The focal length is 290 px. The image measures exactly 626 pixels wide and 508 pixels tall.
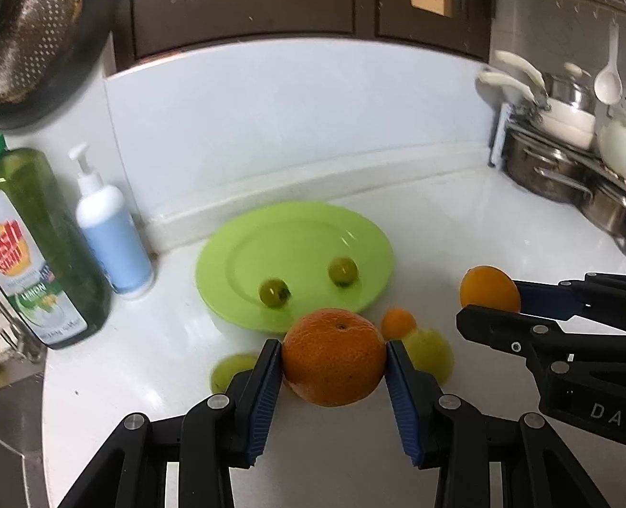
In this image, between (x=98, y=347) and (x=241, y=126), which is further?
(x=241, y=126)

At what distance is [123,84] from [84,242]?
0.18 m

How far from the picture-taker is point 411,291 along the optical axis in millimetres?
298

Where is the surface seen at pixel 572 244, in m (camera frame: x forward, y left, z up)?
(0.355, -0.440, 0.025)

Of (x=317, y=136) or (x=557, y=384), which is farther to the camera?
(x=317, y=136)

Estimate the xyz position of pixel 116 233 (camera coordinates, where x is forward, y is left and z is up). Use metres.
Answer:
(0.254, 0.203, 0.024)

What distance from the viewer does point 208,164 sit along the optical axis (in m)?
0.36

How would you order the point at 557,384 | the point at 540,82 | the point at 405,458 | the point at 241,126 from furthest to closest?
the point at 540,82 > the point at 241,126 > the point at 405,458 > the point at 557,384

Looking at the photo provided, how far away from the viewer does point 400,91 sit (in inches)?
16.31

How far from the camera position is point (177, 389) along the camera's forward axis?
217mm

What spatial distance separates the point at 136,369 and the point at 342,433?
0.655 ft

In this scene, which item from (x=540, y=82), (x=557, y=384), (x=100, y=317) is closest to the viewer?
(x=557, y=384)

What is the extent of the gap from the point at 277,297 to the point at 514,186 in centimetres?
56.5

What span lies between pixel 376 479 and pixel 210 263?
0.891 feet

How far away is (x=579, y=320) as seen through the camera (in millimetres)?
238

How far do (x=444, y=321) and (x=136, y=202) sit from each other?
0.39 meters

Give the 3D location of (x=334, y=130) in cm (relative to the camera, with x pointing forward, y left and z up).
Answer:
(41.1, -3.0, 18.5)

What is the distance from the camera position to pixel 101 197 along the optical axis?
0.771ft

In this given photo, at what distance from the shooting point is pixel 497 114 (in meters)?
0.54

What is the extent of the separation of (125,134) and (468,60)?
59.0 cm

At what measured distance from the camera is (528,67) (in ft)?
1.22

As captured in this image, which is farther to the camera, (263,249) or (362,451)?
(263,249)

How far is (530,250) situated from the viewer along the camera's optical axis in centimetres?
34.6
